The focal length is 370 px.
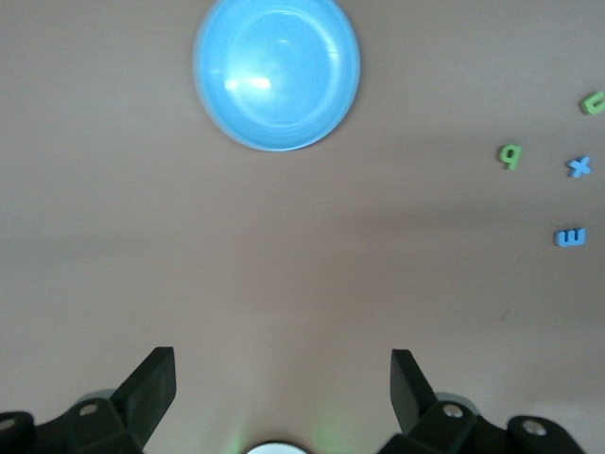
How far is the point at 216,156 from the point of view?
51.1 cm

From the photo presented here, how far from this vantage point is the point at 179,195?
1.734ft

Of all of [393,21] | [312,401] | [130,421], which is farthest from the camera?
[312,401]

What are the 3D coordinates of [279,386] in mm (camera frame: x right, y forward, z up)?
(-45, 626, -266)

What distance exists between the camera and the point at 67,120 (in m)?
0.499

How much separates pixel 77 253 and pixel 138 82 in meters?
0.277

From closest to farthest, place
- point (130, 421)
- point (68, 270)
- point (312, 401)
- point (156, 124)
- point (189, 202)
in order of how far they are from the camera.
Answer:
1. point (130, 421)
2. point (156, 124)
3. point (189, 202)
4. point (68, 270)
5. point (312, 401)

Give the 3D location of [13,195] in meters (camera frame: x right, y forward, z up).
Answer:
(-0.429, 0.534, 0.053)

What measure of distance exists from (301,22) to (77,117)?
0.327 m

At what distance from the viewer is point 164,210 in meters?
0.536

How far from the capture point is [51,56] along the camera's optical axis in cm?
47.5

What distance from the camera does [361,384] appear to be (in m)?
0.621

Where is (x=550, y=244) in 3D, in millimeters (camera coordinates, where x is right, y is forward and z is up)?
(364, 539, -20)

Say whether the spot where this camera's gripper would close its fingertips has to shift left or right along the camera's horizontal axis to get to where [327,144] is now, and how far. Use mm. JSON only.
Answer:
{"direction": "right", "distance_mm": 40}

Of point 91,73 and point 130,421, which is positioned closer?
point 130,421

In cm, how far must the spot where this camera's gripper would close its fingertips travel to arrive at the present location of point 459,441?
8.8

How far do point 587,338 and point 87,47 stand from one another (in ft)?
2.792

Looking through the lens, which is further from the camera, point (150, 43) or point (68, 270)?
point (68, 270)

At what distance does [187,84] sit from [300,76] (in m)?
0.150

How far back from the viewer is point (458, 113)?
19.14 inches

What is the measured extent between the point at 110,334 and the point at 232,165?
1.166 ft

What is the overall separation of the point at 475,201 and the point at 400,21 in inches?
10.33

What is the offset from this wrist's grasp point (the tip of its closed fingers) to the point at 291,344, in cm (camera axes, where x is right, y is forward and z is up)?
(-1.2, 43.6, -12.4)

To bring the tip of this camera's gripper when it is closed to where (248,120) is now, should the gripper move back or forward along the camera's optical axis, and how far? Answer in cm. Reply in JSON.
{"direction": "forward", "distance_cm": 32.0}

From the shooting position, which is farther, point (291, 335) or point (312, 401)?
point (312, 401)

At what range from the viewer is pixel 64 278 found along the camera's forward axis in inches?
22.57

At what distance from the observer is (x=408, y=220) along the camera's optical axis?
1.746 feet
